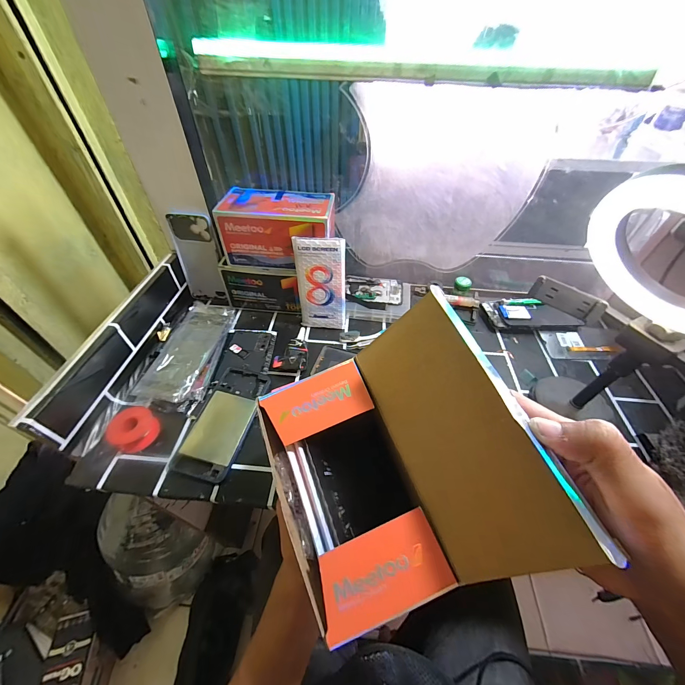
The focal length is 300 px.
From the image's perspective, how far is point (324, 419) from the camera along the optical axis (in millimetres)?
241

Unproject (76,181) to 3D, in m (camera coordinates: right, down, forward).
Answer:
(-0.665, -0.403, 0.740)

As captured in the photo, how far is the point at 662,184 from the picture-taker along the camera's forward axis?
226mm

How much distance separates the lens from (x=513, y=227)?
51.0 centimetres

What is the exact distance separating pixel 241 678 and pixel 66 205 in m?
0.998

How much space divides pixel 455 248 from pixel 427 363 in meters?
0.422

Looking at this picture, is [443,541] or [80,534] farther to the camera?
[80,534]

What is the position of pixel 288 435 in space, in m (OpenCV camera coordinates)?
(-0.044, 0.075, 0.237)

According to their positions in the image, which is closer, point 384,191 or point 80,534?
point 384,191

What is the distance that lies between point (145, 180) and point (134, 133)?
0.209 ft

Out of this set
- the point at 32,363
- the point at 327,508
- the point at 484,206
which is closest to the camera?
the point at 327,508

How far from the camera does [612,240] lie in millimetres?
296

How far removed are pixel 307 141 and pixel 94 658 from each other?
4.472 feet

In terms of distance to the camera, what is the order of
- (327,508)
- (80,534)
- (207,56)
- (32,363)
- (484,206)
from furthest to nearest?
(80,534), (32,363), (484,206), (207,56), (327,508)

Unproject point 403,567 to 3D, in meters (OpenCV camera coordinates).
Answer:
(0.040, 0.148, 0.195)

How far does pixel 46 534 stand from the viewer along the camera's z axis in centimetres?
79.0

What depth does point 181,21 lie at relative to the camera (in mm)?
372

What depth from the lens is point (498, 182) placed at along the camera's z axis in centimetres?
47.3

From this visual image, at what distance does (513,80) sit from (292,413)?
1.603ft

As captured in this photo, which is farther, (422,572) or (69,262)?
(69,262)

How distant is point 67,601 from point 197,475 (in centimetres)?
84.9

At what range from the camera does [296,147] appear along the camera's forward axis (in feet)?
2.522

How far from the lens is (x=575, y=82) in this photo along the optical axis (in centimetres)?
36.5
